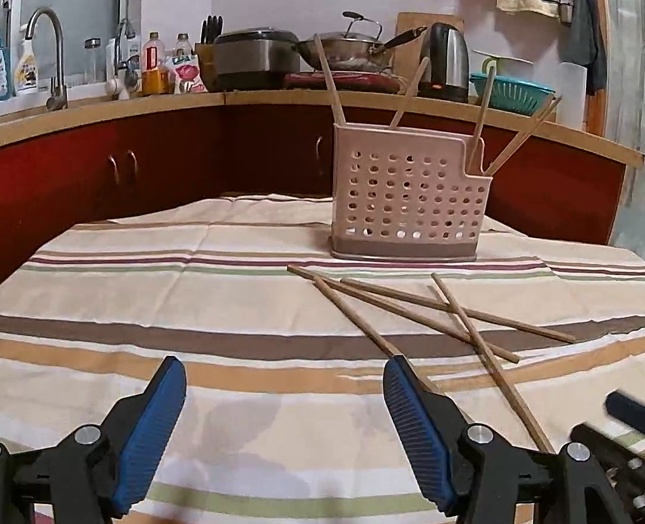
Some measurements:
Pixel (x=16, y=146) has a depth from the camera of 47 cm.
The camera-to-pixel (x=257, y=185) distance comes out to 105 cm.
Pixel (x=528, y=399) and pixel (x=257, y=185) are 96 cm apart.
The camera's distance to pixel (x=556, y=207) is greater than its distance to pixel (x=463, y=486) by 63 cm.
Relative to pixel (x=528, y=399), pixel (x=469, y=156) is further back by 19 cm.
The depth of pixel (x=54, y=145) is 55 cm.
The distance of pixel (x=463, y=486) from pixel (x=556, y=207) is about 83 cm.
